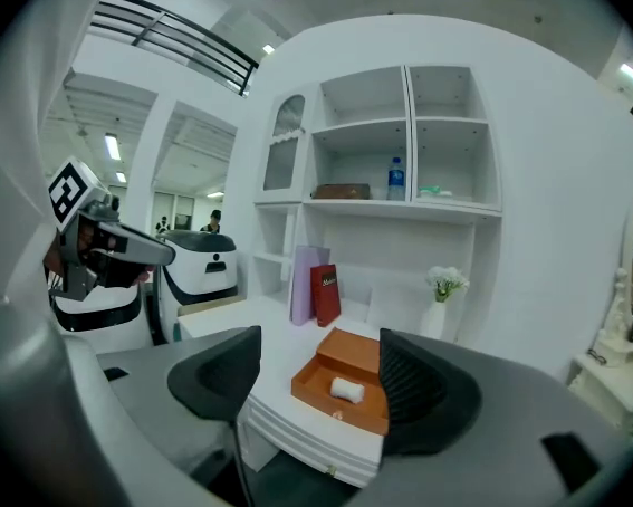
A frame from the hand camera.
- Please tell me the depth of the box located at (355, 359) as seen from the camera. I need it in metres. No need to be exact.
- 0.41 m
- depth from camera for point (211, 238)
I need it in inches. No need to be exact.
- 44 in
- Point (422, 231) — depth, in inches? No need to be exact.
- 27 in
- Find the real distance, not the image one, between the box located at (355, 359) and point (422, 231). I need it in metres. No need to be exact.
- 0.60 m
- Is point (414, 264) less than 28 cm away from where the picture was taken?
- no
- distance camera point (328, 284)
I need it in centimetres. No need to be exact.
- 76 cm
